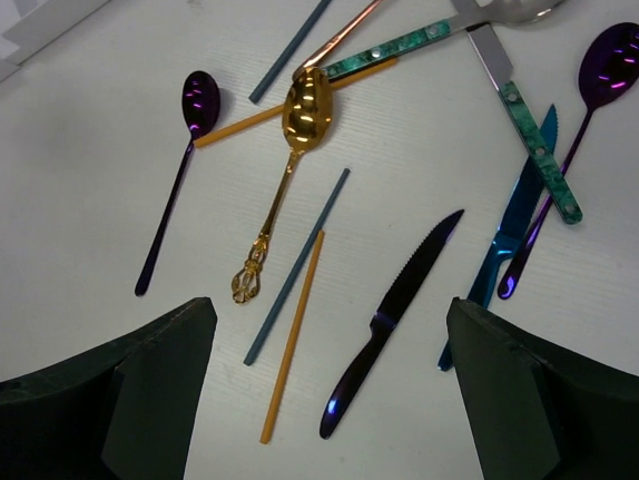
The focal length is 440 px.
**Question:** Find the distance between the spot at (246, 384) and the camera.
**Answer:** about 37.7 cm

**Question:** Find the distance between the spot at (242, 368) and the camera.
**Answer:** about 37.9 cm

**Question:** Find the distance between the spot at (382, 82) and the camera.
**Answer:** about 35.4 cm

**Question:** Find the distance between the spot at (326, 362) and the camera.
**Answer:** about 36.0 cm

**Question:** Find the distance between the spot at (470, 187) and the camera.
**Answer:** about 33.5 cm

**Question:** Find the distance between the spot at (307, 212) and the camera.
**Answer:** about 36.7 cm

